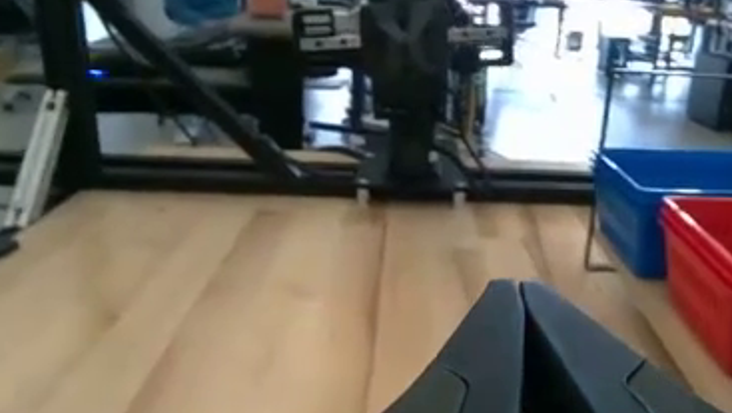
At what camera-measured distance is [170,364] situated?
0.440m

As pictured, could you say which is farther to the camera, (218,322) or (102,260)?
(102,260)

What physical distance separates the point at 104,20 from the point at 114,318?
34.4cm

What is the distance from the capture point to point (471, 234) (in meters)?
0.639

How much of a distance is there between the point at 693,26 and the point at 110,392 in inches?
172.67

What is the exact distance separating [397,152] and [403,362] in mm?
332

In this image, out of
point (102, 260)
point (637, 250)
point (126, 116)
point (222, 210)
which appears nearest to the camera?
point (637, 250)

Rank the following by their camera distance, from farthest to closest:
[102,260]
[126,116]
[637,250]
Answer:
[126,116] > [102,260] > [637,250]

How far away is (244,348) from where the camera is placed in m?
0.456

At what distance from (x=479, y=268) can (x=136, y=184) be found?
40.5cm

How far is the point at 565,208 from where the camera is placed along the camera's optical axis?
0.708 meters

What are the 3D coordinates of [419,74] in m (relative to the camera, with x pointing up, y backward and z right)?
(0.110, -0.538, 0.047)

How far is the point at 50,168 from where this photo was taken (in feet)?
2.317

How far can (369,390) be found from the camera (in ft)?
1.344

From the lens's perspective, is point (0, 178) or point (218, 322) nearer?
point (218, 322)

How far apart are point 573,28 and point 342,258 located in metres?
3.949

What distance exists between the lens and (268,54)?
1.039 metres

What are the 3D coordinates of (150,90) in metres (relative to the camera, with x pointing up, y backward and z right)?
(0.167, -0.977, -0.302)

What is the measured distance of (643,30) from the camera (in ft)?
13.203

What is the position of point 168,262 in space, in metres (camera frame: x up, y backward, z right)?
(-0.047, -0.583, -0.165)

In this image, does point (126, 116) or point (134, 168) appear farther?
point (126, 116)

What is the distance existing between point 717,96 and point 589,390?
4.472 metres

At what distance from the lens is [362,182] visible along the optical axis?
72.0 cm
